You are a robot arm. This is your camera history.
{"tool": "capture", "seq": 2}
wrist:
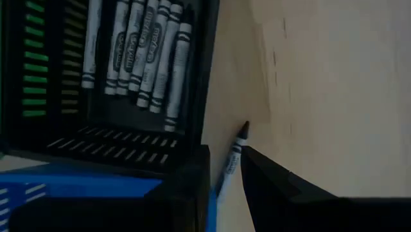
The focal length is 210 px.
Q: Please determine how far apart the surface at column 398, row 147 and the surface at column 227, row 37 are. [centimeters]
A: 14.9 cm
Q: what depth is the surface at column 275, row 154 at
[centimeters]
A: 15.9 cm
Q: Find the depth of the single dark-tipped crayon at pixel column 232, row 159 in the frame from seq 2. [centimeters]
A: 16.1 cm
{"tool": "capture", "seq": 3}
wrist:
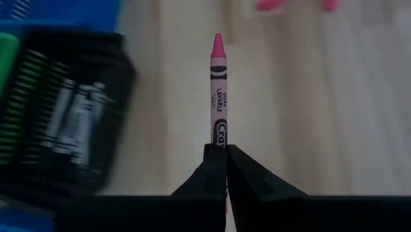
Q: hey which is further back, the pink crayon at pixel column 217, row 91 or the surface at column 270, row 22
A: The surface at column 270, row 22
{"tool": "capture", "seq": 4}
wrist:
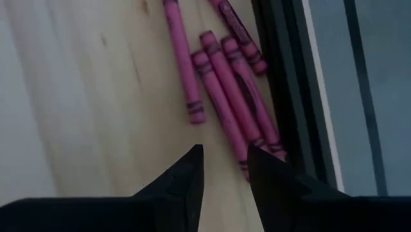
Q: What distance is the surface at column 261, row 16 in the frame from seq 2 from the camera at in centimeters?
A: 15.1 cm
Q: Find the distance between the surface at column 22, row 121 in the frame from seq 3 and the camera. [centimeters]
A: 20.8 cm
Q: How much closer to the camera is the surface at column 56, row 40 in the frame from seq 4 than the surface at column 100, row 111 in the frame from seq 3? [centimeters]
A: 11.0 cm
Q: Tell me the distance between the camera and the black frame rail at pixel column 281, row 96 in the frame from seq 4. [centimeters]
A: 12.5 cm
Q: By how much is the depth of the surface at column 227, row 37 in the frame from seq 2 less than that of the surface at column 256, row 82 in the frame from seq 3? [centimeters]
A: 5.2 cm
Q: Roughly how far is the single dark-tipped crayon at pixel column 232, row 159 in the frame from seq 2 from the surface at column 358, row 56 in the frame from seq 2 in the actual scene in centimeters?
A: 11.8 cm
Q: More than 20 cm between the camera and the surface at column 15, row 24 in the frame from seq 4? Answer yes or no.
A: No
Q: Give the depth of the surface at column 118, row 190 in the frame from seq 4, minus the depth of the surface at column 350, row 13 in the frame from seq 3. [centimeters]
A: -8.7 cm
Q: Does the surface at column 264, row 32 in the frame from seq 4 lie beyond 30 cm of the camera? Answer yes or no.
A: No
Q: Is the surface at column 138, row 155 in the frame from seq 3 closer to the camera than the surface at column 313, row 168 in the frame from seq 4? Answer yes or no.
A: No
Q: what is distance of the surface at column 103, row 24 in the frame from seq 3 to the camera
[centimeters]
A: 22.2 cm
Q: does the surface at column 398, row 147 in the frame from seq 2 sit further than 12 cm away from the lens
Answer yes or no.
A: Yes
